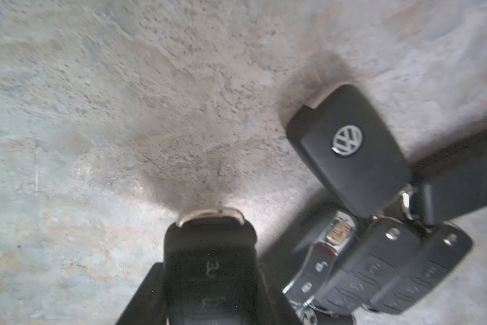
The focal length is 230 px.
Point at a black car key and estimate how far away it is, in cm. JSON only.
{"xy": [339, 134], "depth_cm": 9.0}
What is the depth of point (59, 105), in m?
0.092
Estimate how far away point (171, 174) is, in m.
0.106
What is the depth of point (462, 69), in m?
0.100
